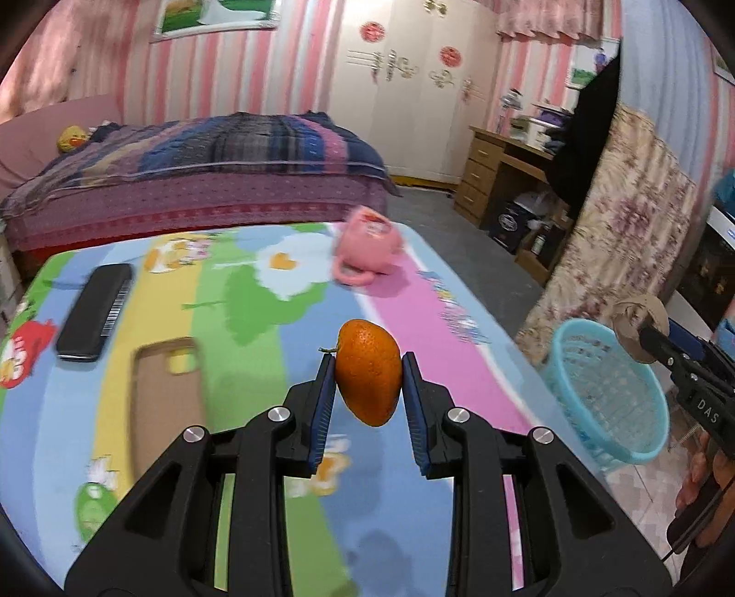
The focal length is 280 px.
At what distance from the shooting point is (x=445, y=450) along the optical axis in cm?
6.5

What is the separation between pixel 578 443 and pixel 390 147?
101.00 inches

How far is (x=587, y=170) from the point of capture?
0.942m

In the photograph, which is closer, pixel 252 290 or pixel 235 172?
pixel 252 290

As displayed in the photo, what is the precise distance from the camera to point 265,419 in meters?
0.072

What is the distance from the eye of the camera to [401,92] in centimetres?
200.4

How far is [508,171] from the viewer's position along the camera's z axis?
5.668ft

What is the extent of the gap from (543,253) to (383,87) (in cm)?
181.3

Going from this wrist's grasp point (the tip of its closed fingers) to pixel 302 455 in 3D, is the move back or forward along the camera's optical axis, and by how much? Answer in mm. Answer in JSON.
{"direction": "back", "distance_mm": 67}

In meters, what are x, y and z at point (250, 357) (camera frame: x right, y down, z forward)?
(-0.108, 0.060, 0.241)

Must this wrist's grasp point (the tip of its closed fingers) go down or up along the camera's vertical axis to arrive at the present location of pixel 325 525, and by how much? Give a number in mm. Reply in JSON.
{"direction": "down", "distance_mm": 121}

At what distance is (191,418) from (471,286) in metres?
1.346

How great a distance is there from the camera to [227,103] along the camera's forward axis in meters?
2.080

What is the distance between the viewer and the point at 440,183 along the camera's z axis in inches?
104.41

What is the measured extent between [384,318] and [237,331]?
0.157m

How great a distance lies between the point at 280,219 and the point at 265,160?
9.43 inches

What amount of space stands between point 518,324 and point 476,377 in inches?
42.05

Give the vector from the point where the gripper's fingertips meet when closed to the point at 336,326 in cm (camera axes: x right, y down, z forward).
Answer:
(-3.1, 0.1, 16.1)

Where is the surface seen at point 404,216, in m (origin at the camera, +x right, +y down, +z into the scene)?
(0.258, -0.531, 1.921)

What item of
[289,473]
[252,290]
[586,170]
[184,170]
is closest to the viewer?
[289,473]

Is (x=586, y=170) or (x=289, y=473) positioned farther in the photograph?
(x=586, y=170)

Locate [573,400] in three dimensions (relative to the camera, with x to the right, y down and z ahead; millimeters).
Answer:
(220, 116, 228)

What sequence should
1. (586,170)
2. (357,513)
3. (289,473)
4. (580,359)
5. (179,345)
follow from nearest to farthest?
(289,473) → (357,513) → (179,345) → (580,359) → (586,170)

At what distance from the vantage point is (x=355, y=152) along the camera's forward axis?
100.7 cm

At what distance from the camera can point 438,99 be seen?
6.912ft

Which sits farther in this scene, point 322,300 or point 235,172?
point 235,172

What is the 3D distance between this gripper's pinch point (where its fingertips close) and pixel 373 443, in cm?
10.7
